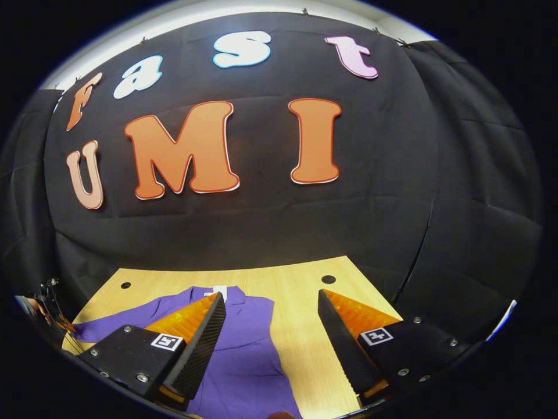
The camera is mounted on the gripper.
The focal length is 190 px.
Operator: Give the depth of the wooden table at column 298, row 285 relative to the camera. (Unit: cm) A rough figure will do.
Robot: 61
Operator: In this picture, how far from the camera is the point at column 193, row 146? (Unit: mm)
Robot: 474
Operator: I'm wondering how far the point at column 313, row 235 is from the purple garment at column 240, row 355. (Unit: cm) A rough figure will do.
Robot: 52
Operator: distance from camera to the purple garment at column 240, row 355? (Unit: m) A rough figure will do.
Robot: 0.30
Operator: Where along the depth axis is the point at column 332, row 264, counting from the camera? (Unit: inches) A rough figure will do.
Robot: 29
